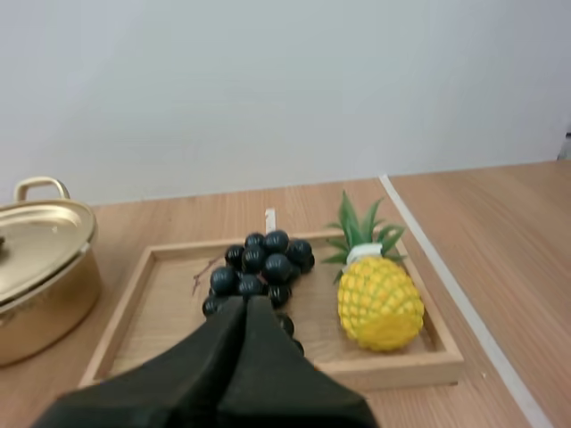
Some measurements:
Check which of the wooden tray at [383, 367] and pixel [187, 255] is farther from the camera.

Probably pixel [187, 255].

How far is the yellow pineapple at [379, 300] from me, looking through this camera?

Roughly 227 mm.

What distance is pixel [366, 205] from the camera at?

I'd estimate 439 mm.

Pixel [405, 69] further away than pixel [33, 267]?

yes

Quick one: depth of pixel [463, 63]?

Close to 421 mm.

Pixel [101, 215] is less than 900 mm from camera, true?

yes

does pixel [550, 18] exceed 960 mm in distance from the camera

no

